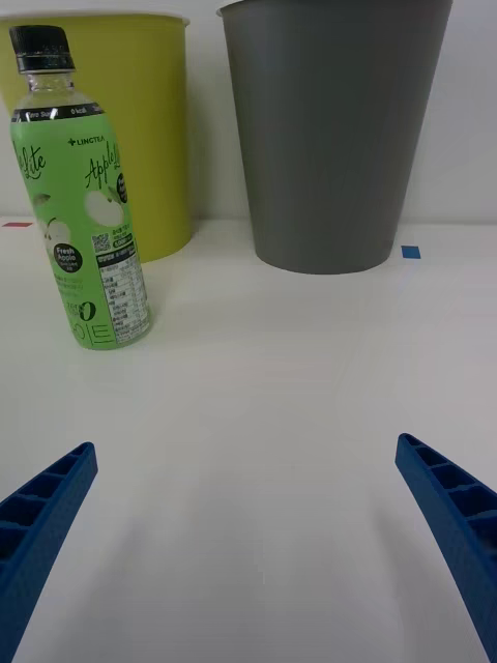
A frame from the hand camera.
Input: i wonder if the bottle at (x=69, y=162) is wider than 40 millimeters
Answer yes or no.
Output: Yes.
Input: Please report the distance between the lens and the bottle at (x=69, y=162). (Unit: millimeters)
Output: 240 millimeters.
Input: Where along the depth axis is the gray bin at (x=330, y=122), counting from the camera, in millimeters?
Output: 333 millimeters.
